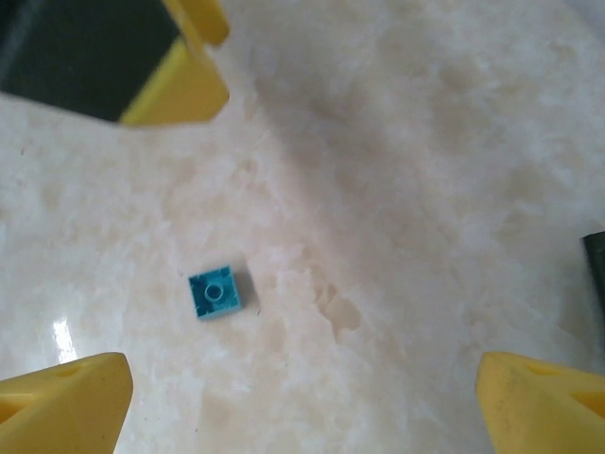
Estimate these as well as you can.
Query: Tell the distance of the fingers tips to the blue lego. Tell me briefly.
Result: Something like 192mm.
